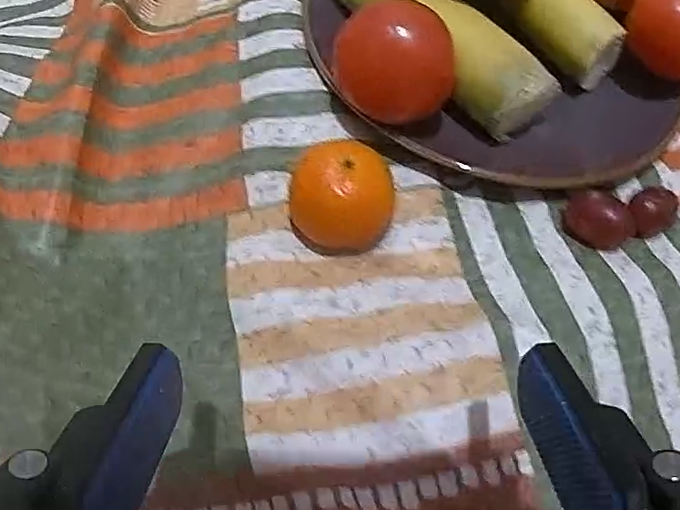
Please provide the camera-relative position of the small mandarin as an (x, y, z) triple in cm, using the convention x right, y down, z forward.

(-0.4, -0.3, 18.1)

